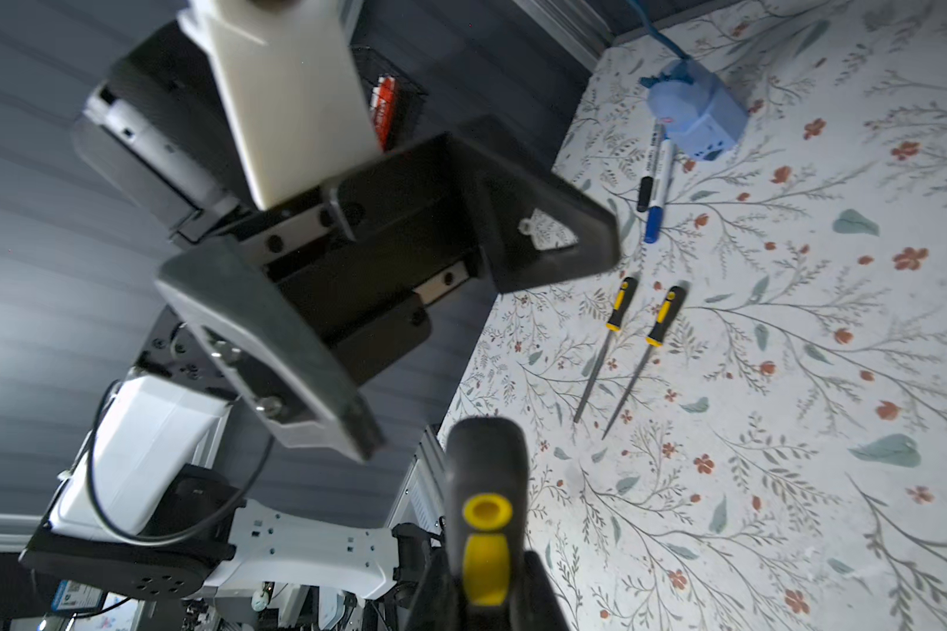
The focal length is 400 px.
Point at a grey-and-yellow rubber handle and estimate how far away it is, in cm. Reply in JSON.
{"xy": [489, 575], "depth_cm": 7.8}
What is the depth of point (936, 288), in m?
0.262
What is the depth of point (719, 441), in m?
0.349
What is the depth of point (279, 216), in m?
0.136
